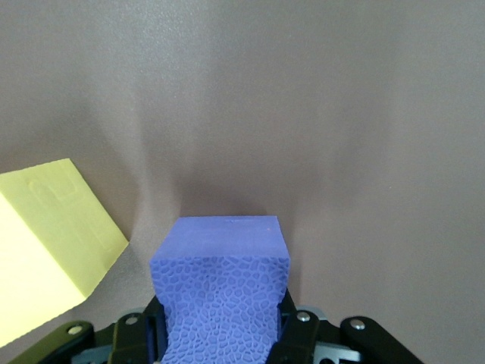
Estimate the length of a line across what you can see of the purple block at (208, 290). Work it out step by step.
Real size ≈ 5.4 cm
Endpoints: (154, 290), (285, 290)
Size in pixels = 285 − 154 = 131 px
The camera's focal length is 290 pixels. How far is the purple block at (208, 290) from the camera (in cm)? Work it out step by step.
Depth = focal length × real size / size in pixels = 290 × 5.4 / 131 = 12.0 cm
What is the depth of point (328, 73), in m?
0.165
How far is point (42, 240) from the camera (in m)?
0.118
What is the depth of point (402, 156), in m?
0.178
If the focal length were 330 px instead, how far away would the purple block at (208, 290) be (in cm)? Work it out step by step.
Depth = focal length × real size / size in pixels = 330 × 5.4 / 131 = 13.6 cm
